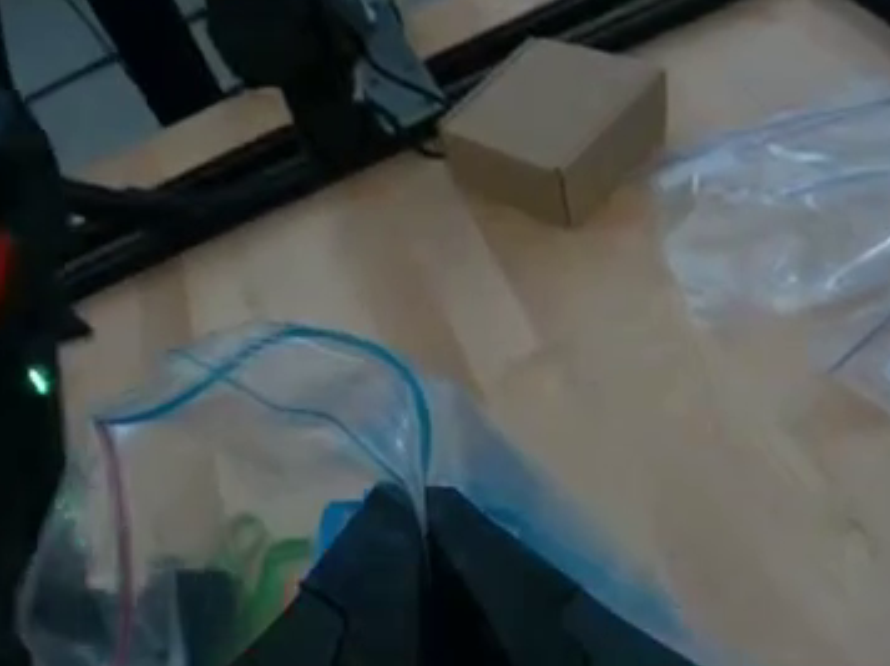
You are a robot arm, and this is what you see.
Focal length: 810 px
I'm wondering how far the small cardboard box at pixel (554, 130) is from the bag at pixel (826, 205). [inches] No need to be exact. 6 inches
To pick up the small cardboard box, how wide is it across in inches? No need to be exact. 5 inches
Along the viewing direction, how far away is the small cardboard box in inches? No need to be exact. 20 inches
